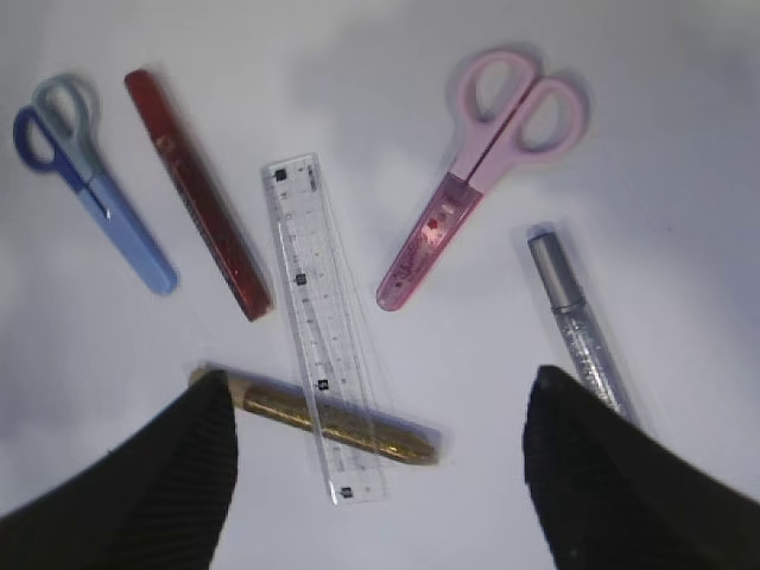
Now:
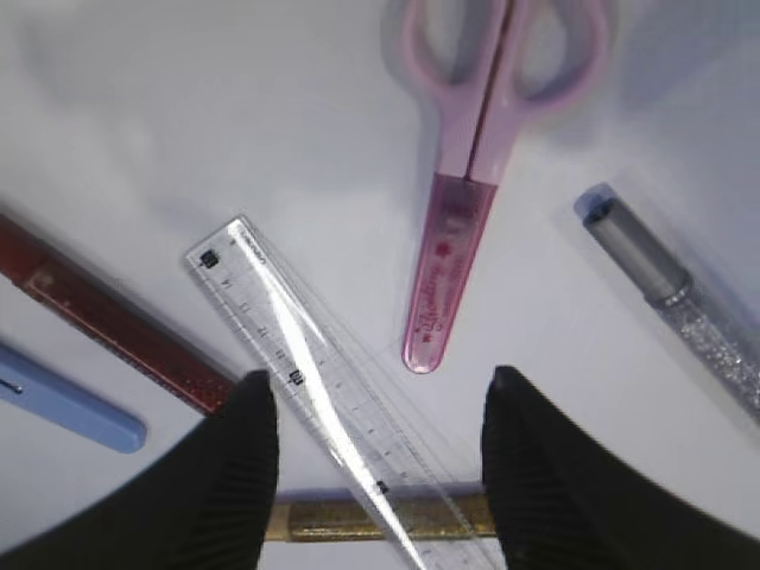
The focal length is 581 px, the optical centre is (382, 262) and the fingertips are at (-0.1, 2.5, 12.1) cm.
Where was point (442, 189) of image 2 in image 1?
[448, 183]
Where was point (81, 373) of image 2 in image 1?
[152, 222]
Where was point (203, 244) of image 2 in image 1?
[281, 163]
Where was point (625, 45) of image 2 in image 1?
[592, 137]
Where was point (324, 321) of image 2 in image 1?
[336, 247]
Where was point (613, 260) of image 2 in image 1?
[538, 272]
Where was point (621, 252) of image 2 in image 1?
[544, 268]
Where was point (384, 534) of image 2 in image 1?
[312, 426]
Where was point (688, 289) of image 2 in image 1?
[579, 306]
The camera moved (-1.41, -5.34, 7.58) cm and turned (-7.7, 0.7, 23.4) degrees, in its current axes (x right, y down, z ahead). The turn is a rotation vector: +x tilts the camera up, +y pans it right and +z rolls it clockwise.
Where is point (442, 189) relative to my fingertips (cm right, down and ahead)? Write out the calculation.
In image 1: (448, 183)
Lens distortion: small
With the camera's turn undone = (448, 183) rotated by (7.7, -0.7, -23.4) degrees = (389, 85)
Shift in y = 85 - 189 = -104 px
Pixels from centre = 85 - 262 = -177 px
Depth = (focal length * move down - pixels from centre * move ahead) / shift = (581 * (-5.34) - (-177) * 7.58) / (-104) = (-3102.54 - (-1341.66)) / (-104) = -1760.88 / (-104) = 16.9 cm
Right of the camera = (x - centre x) * depth / focal length = (442 - 382) * 16.9 / 581 = 1.7 cm
Down from the camera = (y - centre y) * depth / focal length = (189 - 262) * 16.9 / 581 = -2.1 cm
From the fingertips = (right, down, depth) - fingertips = (1.7, -2.1, 16.9) - (-0.1, 2.5, 12.1) = (1.8, -4.6, 4.8) cm
Is that point where the fingertips would close? no
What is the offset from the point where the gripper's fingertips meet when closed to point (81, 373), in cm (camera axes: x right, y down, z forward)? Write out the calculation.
In image 1: (152, 222)
Lens distortion: small
With the camera's turn undone = (152, 222) rotated by (7.7, -0.7, -23.4) degrees = (129, 242)
Shift in y = 242 - 373 = -131 px
Pixels from centre = 242 - 262 = -20 px
Depth = (focal length * move down - pixels from centre * move ahead) / shift = (581 * (-5.34) - (-20) * 7.58) / (-131) = (-3102.54 - (-151.6)) / (-131) = -2950.94 / (-131) = 22.5 cm
Right of the camera ≈ -11.5 cm
Down from the camera ≈ 4.3 cm
From the fingertips = (right, down, depth) - fingertips = (-11.5, 4.3, 22.5) - (-0.1, 2.5, 12.1) = (-11.4, 1.8, 10.4) cm
Is that point where the fingertips would close? no
